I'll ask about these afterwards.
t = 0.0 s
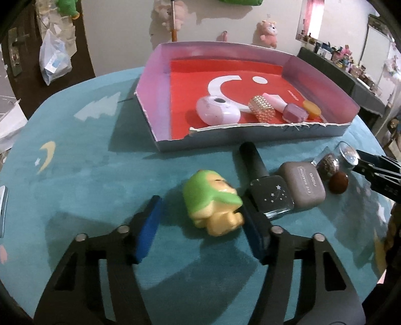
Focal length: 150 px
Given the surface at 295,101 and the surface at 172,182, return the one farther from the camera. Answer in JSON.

{"answer": "surface at 295,101"}

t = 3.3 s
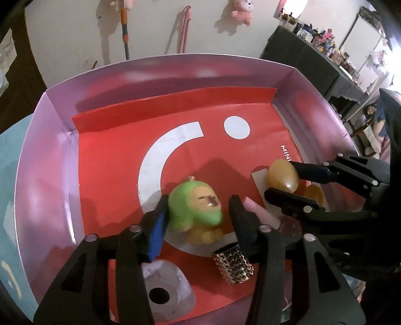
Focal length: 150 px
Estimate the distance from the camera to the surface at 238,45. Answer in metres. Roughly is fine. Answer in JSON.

{"answer_m": 0.96}

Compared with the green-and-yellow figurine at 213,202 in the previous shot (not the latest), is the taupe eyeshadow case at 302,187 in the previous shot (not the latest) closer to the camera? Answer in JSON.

{"answer": false}

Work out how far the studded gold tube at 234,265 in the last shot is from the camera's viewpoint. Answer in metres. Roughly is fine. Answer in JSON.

{"answer_m": 0.09}

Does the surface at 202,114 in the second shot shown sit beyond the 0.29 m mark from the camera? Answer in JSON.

{"answer": false}

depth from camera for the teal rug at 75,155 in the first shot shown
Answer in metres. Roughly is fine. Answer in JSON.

{"answer_m": 0.15}

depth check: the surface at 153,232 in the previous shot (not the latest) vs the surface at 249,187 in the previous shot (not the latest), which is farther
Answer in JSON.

{"answer": "surface at 249,187 in the previous shot (not the latest)"}

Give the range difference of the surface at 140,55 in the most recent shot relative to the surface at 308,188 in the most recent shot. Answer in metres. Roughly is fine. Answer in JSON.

{"answer_m": 0.69}

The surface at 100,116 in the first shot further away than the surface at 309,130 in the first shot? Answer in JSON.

{"answer": true}

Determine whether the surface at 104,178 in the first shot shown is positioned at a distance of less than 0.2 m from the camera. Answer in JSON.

{"answer": true}

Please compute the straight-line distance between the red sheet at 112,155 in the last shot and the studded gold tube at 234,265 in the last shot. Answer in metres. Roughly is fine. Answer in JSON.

{"answer_m": 0.14}

